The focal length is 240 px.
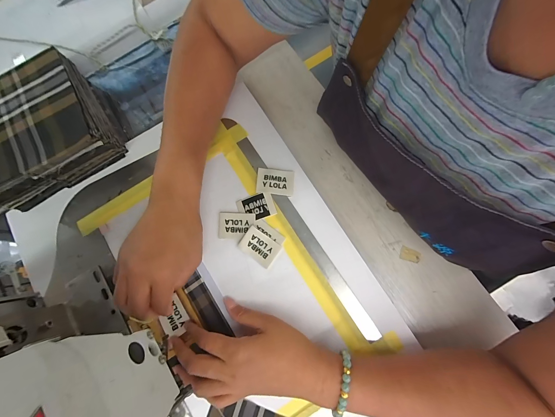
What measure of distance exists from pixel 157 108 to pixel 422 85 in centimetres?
34.2

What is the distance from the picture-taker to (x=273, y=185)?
318 millimetres

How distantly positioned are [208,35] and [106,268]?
31.7 centimetres

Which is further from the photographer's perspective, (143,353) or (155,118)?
(155,118)

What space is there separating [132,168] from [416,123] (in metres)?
0.360

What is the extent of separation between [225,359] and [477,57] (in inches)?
12.94

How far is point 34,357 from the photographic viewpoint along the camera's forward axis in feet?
0.419

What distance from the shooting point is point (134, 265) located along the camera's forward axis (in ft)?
0.776

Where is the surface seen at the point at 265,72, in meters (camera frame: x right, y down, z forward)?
(-0.019, -0.216, 0.378)

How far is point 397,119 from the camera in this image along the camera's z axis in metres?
0.224

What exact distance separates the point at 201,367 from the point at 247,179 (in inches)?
8.85

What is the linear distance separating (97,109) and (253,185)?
247 mm

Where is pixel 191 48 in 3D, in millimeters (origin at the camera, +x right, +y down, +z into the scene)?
(-97, -179, 267)

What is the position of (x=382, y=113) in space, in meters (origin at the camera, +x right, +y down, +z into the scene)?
(0.101, -0.091, 0.229)

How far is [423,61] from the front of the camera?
18.8 cm

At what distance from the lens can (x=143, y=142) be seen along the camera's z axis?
0.349 meters

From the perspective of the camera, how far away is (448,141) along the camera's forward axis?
0.660 feet

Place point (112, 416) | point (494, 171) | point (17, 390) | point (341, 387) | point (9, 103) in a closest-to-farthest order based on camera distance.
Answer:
point (17, 390)
point (112, 416)
point (494, 171)
point (341, 387)
point (9, 103)

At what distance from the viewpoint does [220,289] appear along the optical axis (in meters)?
0.304

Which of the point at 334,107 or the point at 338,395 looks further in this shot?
the point at 334,107

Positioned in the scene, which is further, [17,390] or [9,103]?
[9,103]

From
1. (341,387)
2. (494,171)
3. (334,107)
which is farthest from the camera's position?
(334,107)

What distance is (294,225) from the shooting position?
315 mm
